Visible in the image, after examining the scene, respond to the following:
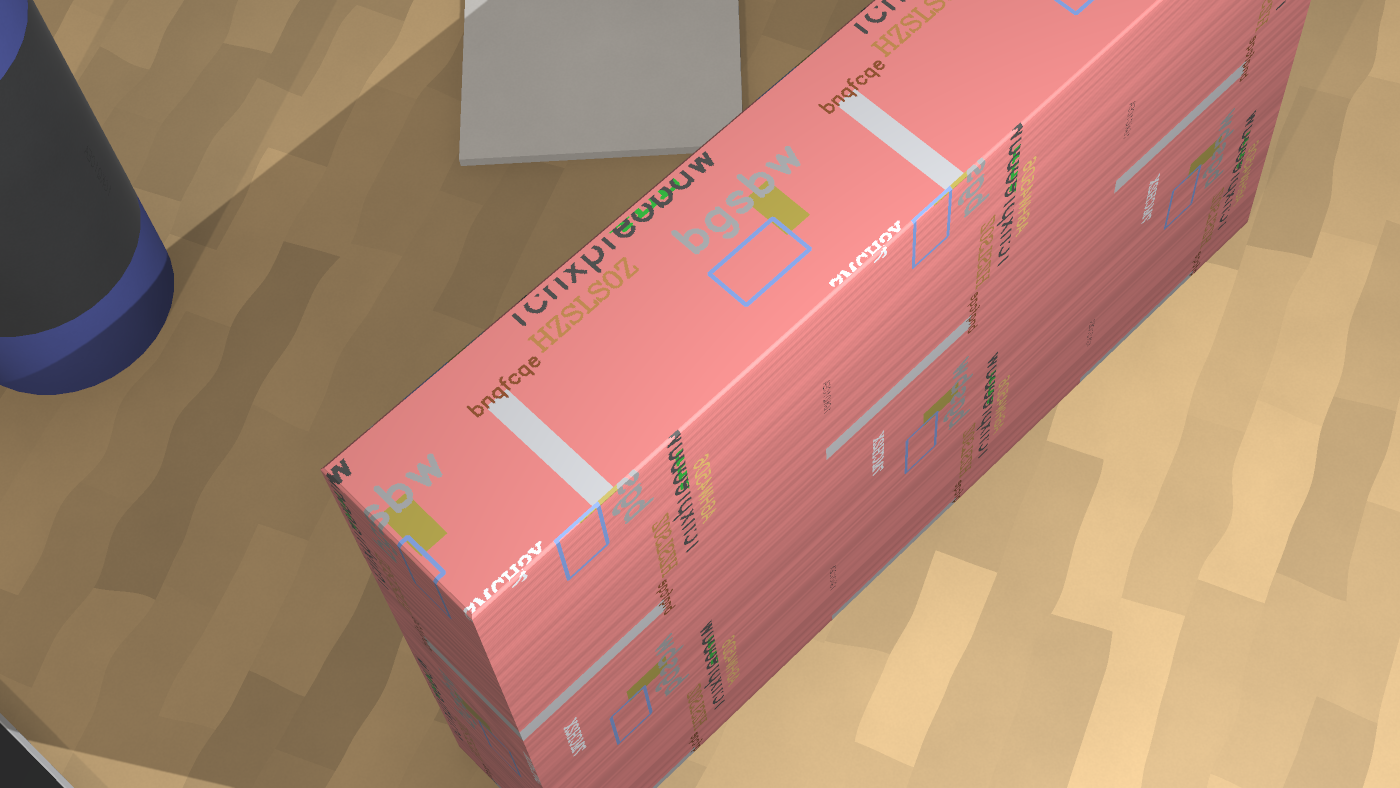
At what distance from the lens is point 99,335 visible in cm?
72.0

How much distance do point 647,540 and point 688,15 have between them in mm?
317

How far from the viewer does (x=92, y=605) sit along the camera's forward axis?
2.302ft

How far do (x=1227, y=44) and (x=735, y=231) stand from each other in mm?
170

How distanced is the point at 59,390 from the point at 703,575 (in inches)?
10.94

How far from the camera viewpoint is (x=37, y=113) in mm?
637

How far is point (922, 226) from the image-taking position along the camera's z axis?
1.724ft

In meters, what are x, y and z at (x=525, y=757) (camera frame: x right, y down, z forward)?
(-0.045, 0.095, 0.569)

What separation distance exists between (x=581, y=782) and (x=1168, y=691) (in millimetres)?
185

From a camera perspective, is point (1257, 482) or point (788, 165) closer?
point (788, 165)

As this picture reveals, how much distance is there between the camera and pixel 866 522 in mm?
643

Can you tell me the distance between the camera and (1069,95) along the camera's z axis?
1.775 feet

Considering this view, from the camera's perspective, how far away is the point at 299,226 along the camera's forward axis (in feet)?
2.509

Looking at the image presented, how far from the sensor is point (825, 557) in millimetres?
636

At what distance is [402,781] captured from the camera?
26.27 inches

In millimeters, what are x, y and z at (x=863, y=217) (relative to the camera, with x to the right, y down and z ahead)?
(39, -42, 521)

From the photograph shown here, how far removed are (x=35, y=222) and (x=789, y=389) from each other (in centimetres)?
26.3

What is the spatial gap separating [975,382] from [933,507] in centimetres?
6.4

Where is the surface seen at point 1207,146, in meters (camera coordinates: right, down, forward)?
(0.151, -0.074, 0.651)

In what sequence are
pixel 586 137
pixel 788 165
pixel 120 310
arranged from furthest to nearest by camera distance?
pixel 586 137
pixel 120 310
pixel 788 165

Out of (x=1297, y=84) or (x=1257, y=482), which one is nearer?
(x=1257, y=482)

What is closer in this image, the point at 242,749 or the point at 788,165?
the point at 788,165

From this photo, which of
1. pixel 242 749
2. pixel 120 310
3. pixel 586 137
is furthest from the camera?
pixel 586 137
